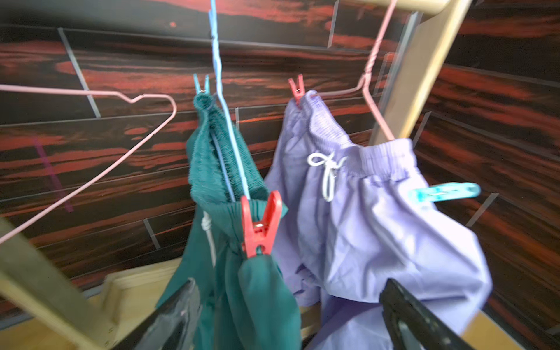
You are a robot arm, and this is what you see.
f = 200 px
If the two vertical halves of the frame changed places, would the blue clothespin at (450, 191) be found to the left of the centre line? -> Yes
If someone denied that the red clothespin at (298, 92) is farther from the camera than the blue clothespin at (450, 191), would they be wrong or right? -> Wrong
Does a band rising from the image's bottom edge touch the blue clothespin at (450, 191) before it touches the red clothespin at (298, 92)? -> Yes
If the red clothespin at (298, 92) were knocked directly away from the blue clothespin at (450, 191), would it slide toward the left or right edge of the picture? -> Left
